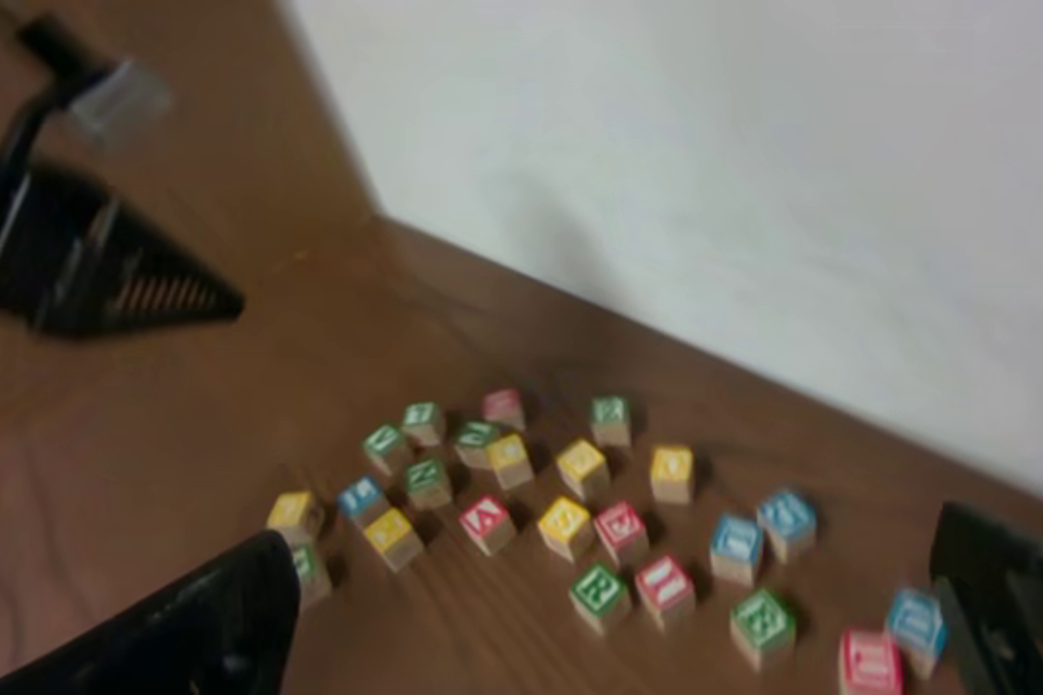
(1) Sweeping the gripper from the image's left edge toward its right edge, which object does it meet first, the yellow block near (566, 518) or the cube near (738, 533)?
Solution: The yellow block
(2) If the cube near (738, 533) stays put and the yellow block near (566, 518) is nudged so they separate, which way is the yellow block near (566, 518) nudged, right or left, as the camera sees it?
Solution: Left
